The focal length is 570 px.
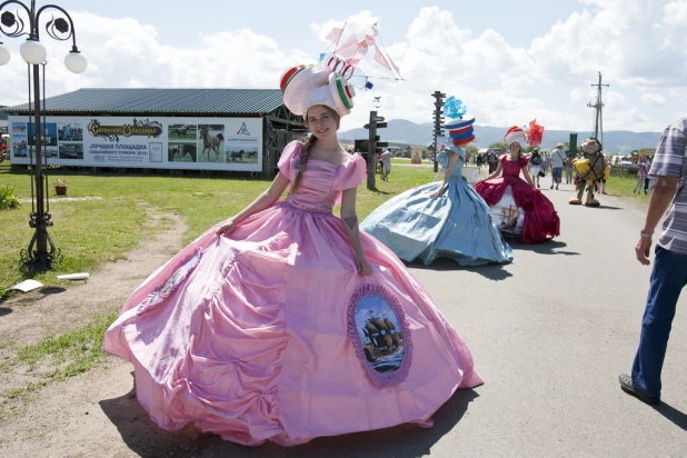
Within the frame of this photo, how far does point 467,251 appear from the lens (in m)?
8.42

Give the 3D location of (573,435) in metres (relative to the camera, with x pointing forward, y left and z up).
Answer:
(3.51, -1.43, -1.28)

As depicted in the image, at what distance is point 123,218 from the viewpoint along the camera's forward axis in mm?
13016

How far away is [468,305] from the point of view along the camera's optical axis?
20.7ft

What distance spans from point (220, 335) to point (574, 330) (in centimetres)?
380

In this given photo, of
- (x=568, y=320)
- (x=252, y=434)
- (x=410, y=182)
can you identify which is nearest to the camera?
(x=252, y=434)

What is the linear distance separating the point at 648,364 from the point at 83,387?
400 centimetres

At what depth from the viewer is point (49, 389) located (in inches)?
158

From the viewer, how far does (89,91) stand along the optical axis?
37844 mm

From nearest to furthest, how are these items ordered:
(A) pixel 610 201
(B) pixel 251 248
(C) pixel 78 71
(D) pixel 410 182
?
(B) pixel 251 248 < (C) pixel 78 71 < (A) pixel 610 201 < (D) pixel 410 182

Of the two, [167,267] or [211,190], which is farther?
[211,190]

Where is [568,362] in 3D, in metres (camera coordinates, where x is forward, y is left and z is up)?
(4.69, -1.87, -1.11)

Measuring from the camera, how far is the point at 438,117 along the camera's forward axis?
3594 cm

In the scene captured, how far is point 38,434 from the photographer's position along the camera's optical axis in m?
3.40

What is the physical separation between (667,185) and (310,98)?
243 cm

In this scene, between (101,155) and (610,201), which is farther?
(101,155)

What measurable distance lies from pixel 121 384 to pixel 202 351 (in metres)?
1.37

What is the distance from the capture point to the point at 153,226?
12.0 m

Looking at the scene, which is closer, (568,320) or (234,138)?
(568,320)

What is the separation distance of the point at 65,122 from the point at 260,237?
33.1 meters

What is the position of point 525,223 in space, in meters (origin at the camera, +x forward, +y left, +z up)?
(10.56, -3.40, 0.09)

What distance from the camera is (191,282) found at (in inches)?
140

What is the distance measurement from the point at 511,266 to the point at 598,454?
17.7ft
